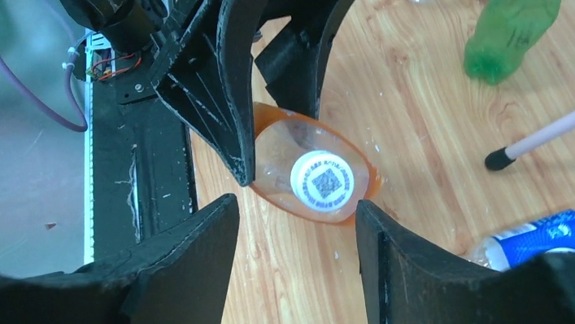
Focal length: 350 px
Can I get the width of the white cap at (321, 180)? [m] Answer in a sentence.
Side to side, the width of the white cap at (321, 180) is about 0.031 m.
